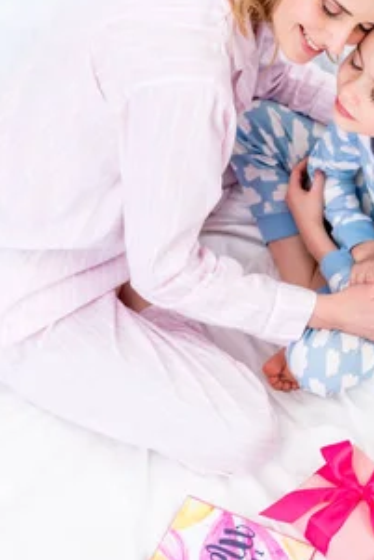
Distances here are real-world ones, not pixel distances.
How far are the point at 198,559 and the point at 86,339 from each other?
0.32 metres

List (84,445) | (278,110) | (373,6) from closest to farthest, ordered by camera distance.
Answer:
(373,6) → (84,445) → (278,110)

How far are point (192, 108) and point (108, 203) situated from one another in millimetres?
207

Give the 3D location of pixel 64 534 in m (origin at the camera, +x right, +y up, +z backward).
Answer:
(-0.14, -0.28, -1.21)

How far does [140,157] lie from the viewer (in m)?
1.19

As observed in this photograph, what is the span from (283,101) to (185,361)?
47 centimetres

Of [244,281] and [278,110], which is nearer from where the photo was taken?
[244,281]

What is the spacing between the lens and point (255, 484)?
51.1 inches

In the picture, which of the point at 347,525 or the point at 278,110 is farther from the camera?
the point at 278,110

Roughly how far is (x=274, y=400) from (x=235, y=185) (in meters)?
0.38

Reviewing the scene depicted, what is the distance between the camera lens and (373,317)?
1347 mm

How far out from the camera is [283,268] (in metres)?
1.53

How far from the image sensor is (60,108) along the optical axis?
1.25 m

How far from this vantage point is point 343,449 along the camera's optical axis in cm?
127

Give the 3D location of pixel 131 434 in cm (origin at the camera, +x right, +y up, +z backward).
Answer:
(-7, -19, -132)

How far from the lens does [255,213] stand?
157 cm

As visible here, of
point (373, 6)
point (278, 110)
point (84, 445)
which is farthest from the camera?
point (278, 110)

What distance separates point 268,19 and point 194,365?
0.45m

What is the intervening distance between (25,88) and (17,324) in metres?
0.29

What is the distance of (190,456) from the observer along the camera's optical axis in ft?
4.28

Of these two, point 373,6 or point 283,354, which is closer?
point 373,6

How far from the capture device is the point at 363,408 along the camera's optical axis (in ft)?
4.52

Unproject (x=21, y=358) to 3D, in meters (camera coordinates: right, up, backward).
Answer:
(-0.21, -0.10, -1.35)
